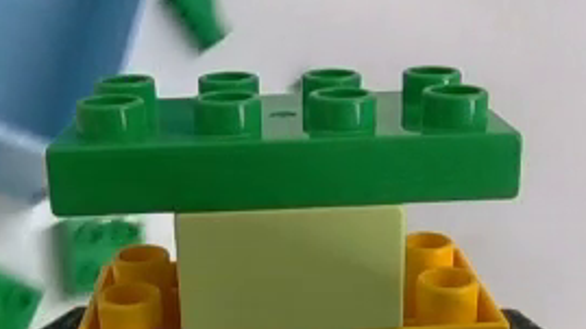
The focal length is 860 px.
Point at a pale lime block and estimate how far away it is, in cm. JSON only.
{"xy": [312, 271], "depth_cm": 11.9}
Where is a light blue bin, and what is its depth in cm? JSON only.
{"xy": [22, 3], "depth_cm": 35.2}
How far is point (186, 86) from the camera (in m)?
0.395
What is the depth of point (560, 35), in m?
0.560
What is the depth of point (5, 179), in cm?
31.9
